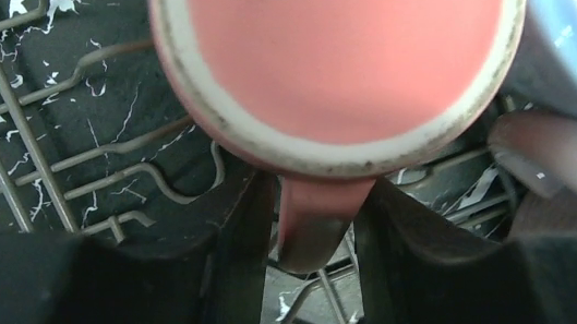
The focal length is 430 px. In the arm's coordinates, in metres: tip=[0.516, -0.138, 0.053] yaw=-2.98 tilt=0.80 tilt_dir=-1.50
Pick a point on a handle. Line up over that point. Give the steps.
Handle: at (317, 208)
Where the gripper would land: (310, 163)
Gap right in the image ≈ -0.003 m
Gap up in the image ≈ 0.001 m
Image right, in the arm's axes = (cos(yaw), sin(yaw)) = (cos(-2.98), sin(-2.98)) = (-0.987, -0.161)
Image up, in the arm's axes = (-sin(yaw), cos(yaw)) = (0.161, -0.987)
Move = gap right * image right + gap up * image up = -0.003 * (-0.987, -0.161) + 0.001 * (0.161, -0.987) = (0.003, -0.001) m
Goal = tip + move = (0.516, -0.138) + (0.003, -0.001) = (0.519, -0.139) m
Length of the move = sqrt(0.003^2 + (-0.001)^2) = 0.003 m
Lined up before moving (within 0.02 m)? 0.003 < 0.02, so yes
